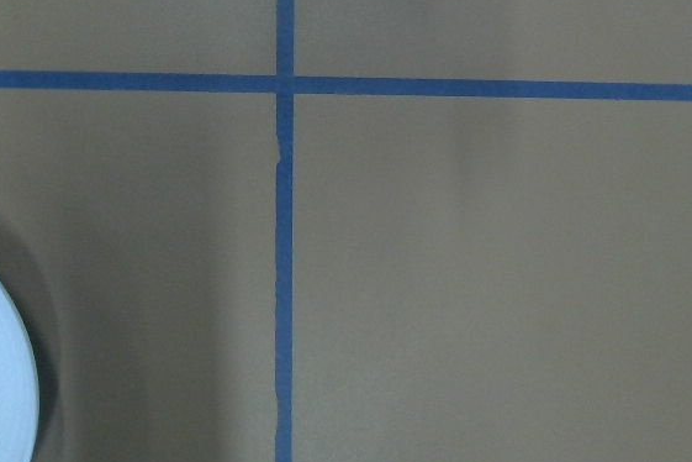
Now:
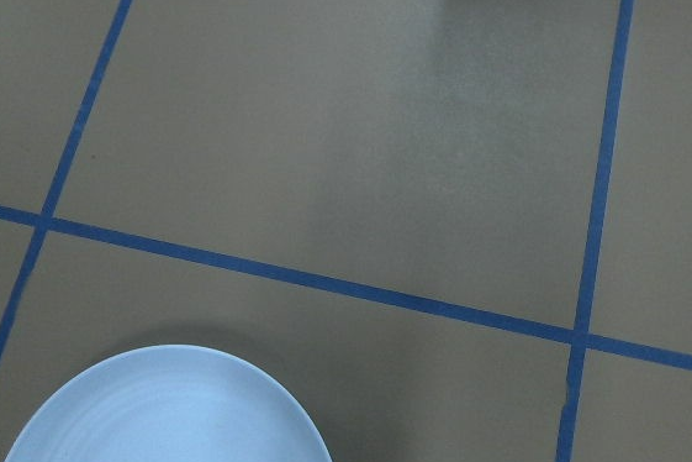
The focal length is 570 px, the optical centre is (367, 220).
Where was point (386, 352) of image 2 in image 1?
[60, 147]
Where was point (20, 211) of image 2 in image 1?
out of view
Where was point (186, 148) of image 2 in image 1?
out of view
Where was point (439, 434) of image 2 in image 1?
[144, 226]
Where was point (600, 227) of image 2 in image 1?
out of view
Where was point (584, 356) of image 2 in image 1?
[292, 103]
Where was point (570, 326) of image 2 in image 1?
[272, 72]
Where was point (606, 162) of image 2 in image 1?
out of view
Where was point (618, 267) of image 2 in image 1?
out of view
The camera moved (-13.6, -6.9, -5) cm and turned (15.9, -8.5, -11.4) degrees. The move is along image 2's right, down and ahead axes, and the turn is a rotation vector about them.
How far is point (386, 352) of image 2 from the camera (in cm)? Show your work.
In image 1: (60, 147)
Lens distortion: small
Corrected for the turn = (60, 147) rotated by (-15.9, 8.5, 11.4) degrees = (167, 258)
Parallax in x = 167 - 386 = -219 px
Pixels from centre = 167 - 367 = -200 px
Depth = (focal length · move right - pixels from centre · move ahead) / parallax = (570 · (-13.6) - (-200) · (-5)) / (-219) = (-7752 - 1000) / (-219) = -8752 / (-219) = 40.0 cm
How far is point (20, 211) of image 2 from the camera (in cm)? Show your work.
In image 1: out of view, so can't triangulate
Depth ≈ 43.8 cm
